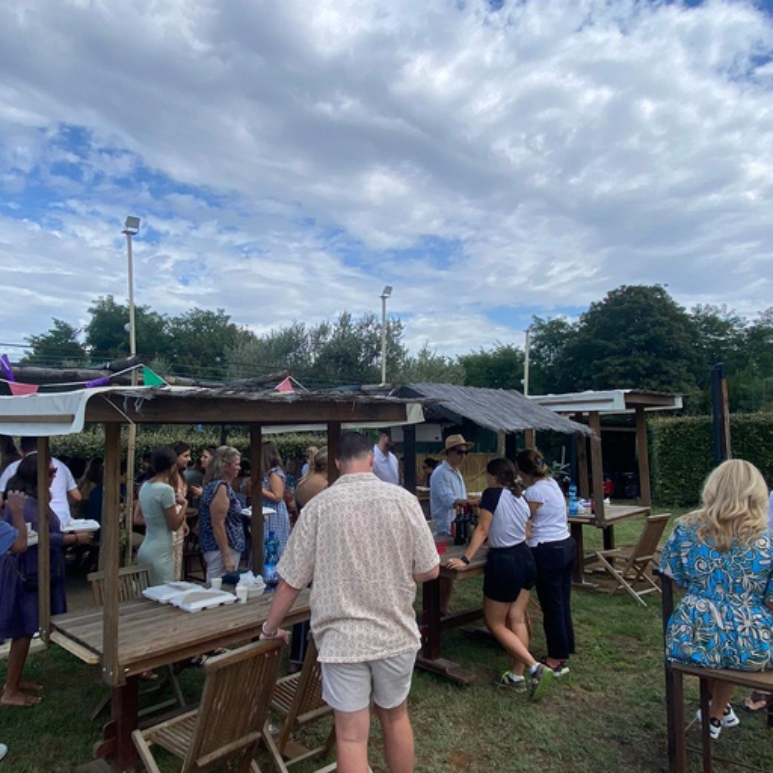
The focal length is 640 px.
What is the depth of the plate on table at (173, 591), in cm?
394.2
